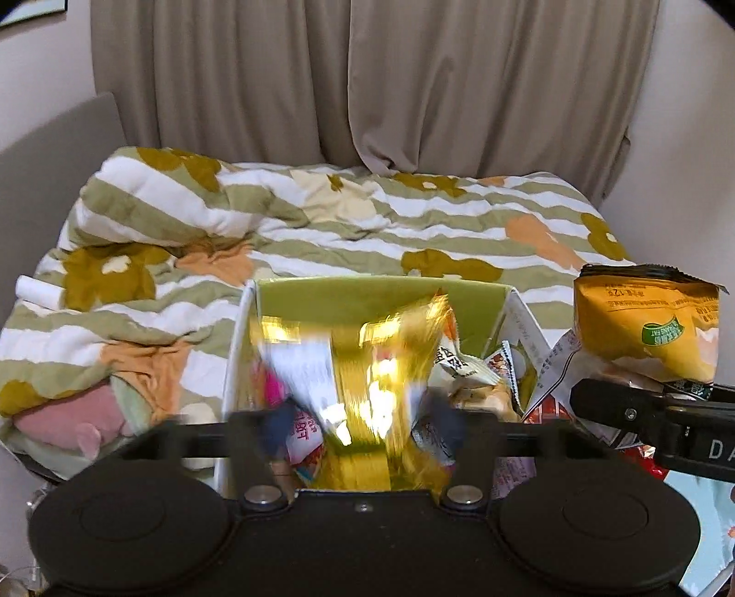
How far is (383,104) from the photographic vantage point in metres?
0.945

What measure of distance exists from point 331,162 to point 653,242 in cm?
124.1

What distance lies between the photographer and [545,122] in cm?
99.4

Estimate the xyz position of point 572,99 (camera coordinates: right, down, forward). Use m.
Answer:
(0.766, -0.811, 0.902)

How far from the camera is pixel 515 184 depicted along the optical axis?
106.9 cm

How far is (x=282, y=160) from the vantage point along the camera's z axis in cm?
111.3

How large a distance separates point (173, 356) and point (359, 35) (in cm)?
97.5

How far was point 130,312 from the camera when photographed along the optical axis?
1.626ft

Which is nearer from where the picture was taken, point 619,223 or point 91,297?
point 91,297

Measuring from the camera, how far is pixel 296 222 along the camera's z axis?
79.4cm

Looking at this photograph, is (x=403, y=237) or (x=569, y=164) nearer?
(x=403, y=237)

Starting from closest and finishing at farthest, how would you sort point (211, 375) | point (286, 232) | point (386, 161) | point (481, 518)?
point (481, 518), point (211, 375), point (286, 232), point (386, 161)

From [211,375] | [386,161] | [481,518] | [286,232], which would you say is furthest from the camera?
[386,161]

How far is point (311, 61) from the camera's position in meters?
0.856

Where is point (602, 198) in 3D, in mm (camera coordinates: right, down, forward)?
(1031, -517, 1165)

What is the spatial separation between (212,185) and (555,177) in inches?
47.83

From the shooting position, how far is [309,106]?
969 millimetres

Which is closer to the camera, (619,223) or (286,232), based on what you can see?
(286,232)

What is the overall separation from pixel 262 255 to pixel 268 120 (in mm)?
604

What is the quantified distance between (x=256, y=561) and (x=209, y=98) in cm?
125.2

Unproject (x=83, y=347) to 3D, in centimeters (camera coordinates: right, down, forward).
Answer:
(-45.1, 5.0, 39.8)

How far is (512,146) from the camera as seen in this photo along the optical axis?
1.084m

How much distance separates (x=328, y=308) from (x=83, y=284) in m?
0.588
